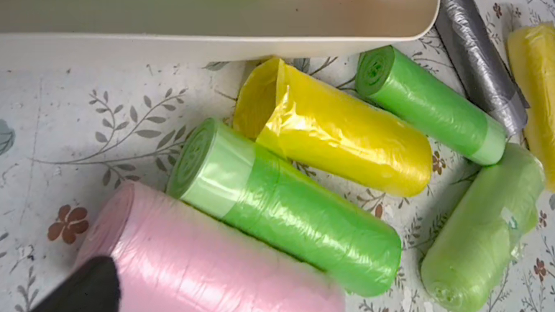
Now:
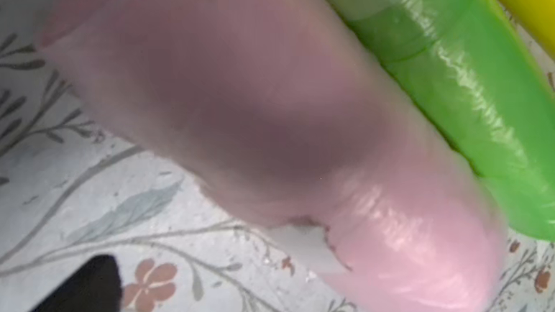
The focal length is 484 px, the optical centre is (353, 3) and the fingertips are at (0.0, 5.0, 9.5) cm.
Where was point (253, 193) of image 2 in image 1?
out of view
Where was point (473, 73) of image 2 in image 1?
[292, 216]
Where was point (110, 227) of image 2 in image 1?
out of view
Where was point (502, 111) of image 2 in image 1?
[317, 228]
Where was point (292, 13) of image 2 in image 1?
[187, 228]
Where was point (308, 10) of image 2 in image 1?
[194, 223]
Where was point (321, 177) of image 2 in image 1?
[222, 302]
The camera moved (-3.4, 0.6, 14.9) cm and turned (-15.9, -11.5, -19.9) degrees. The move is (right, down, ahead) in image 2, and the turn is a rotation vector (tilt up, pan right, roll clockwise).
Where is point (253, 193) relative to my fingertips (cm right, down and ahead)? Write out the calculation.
Same point in image 1: out of view, so can't triangulate
Depth ~ 9.9 cm
Right of the camera ~ -2.1 cm
Down from the camera ~ 3.6 cm
Offset = (right, down, depth) - fingertips = (-2.1, 3.6, 9.9) - (0.0, 5.0, 9.5) = (-2.1, -1.4, 0.4) cm
Between the fingers? maybe
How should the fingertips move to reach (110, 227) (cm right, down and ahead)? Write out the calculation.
Same point in image 1: out of view, so can't triangulate
Depth ~ 12.6 cm
Right of the camera ~ -6.3 cm
Down from the camera ~ 5.5 cm
Offset = (right, down, depth) - fingertips = (-6.3, 5.5, 12.6) - (0.0, 5.0, 9.5) = (-6.3, 0.5, 3.1) cm
Between the fingers? no
